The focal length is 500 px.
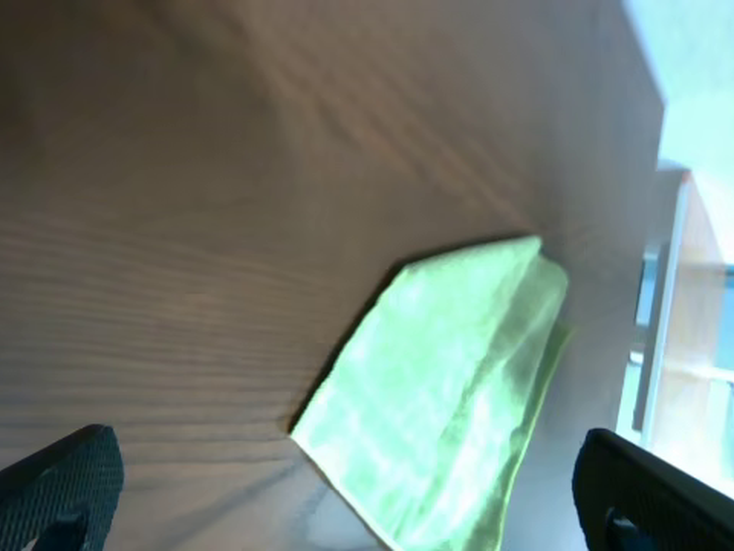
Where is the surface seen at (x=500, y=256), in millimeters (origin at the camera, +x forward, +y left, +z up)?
(450, -119, 17)

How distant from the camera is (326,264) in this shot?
0.274m

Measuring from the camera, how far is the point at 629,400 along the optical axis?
1.126 m

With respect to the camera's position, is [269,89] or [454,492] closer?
[269,89]

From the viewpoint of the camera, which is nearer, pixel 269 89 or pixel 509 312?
pixel 269 89

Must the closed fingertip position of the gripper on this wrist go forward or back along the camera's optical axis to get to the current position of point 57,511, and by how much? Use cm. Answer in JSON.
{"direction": "back", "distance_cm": 2.1}

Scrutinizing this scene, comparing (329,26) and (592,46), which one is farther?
(592,46)

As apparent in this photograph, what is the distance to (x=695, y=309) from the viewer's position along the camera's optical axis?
1.522 metres

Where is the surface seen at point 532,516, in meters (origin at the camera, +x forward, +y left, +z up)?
(0.622, -0.205, -0.299)

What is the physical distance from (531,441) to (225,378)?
452 mm

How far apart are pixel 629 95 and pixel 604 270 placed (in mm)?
254

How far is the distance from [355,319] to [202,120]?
14.7 centimetres

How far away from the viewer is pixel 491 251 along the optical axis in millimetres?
433

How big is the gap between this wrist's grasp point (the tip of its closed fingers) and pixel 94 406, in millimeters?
132

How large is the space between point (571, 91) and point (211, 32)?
0.450m

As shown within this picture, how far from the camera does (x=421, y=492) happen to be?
39.1 cm

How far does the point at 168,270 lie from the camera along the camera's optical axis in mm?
200

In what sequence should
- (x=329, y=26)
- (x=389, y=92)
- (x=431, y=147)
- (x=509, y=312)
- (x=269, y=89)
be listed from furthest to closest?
(x=509, y=312)
(x=431, y=147)
(x=389, y=92)
(x=329, y=26)
(x=269, y=89)

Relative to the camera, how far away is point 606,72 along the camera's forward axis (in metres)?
0.628

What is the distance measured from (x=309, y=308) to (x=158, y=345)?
88mm

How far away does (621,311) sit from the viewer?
85.9cm

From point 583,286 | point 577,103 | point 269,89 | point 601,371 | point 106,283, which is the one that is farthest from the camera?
point 601,371

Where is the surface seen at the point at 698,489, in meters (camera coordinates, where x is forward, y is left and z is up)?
(0.071, -0.046, -0.030)

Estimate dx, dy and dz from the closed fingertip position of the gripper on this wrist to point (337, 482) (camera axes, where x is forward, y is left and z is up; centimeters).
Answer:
(21.1, 1.3, -9.4)

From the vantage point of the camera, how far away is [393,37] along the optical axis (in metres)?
0.295

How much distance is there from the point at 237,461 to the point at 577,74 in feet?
1.728

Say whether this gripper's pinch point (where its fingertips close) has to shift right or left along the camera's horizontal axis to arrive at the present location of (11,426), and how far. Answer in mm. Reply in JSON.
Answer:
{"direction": "left", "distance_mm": 115}
